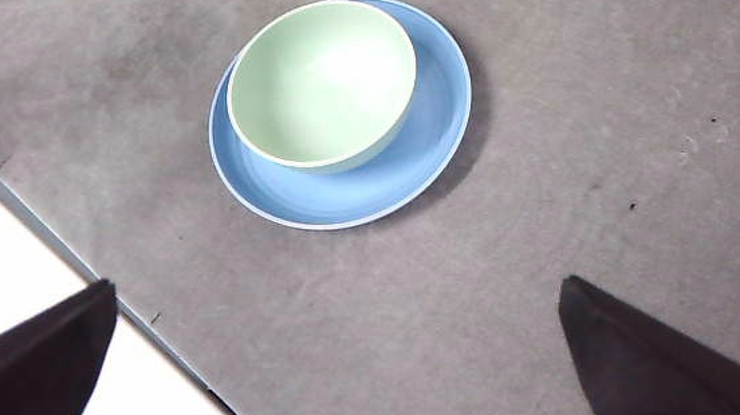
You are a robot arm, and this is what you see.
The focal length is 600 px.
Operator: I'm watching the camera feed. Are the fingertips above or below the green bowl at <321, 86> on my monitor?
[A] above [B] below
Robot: B
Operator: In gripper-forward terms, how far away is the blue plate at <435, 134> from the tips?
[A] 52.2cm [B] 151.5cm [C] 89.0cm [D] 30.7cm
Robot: D
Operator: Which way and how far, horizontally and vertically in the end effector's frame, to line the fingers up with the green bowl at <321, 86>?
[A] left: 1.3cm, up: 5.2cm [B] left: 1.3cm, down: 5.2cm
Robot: B
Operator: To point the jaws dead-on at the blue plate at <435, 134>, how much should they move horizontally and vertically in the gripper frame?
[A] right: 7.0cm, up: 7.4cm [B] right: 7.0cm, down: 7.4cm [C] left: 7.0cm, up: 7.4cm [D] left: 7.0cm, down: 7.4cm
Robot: B
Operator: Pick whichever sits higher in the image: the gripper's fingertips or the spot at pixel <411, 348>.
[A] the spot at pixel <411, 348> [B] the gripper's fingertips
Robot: B
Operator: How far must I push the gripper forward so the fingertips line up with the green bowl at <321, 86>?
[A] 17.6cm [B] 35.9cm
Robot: B
